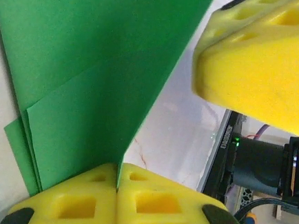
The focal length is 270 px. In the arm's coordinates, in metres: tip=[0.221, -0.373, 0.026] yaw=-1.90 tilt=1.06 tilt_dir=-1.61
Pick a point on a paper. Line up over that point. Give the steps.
Paper: pixel (100, 15)
Going straight down, the gripper lands at: (95, 170)
Gap right in the image ~ -0.012 m
Gap up in the image ~ 0.055 m
Image right, in the arm's axes = (cos(yaw), sin(yaw)) = (cos(-1.90), sin(-1.90)) = (-0.323, -0.946)
Image up, in the arm's axes = (-sin(yaw), cos(yaw)) = (0.946, -0.323)
Move = gap right * image right + gap up * image up = -0.012 * (-0.323, -0.946) + 0.055 * (0.946, -0.323) = (0.056, -0.006) m
New position = tip + move = (0.221, -0.373) + (0.056, -0.006) = (0.277, -0.379) m
Distance to move = sqrt(0.056**2 + (-0.006)**2) = 0.056 m
Lined up to begin with (within 0.02 m)? 0.056 >= 0.02, so no
